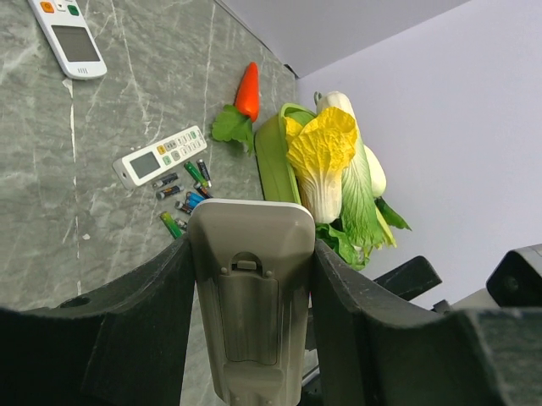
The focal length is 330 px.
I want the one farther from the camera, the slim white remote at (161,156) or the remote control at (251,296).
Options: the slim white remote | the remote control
the slim white remote
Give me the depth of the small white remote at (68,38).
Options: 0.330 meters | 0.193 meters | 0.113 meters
0.330 meters
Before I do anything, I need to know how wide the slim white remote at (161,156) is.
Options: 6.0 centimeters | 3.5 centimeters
3.5 centimeters
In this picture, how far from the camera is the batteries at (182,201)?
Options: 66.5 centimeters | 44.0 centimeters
44.0 centimeters
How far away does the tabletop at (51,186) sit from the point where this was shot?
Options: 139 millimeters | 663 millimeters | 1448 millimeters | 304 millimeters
304 millimeters
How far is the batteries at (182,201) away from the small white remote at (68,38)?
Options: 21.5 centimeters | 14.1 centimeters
21.5 centimeters
